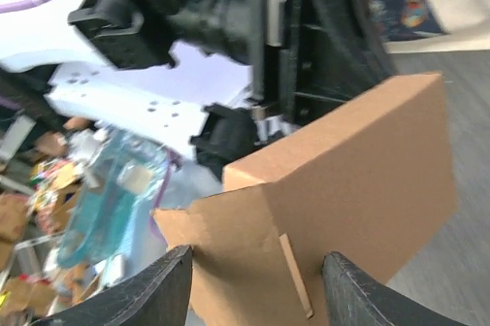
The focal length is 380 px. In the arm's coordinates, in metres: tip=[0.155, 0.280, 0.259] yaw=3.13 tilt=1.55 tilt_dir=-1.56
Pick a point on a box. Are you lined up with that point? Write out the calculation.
Box: at (357, 184)
Where the gripper would land if lowered straight down: (256, 255)
Offset right in the picture: about 0.040 m
Offset up in the picture: about 0.023 m
Picture right, in the arm's axes = (cos(yaw), sin(yaw)) = (cos(3.13), sin(3.13)) = (-1.000, 0.012)
Picture up, in the arm's axes = (-sin(yaw), cos(yaw)) = (-0.012, -1.000)
Move = offset right * picture right + offset up * picture up = 0.040 * (-1.000, 0.012) + 0.023 * (-0.012, -1.000) = (-0.040, -0.023) m
Goal = tip + move = (0.155, 0.280) + (-0.040, -0.023) = (0.115, 0.257) m
Length of the move = sqrt((-0.040)^2 + (-0.023)^2) = 0.046 m
Lined up (within 0.02 m)? 0.046 >= 0.02, so no
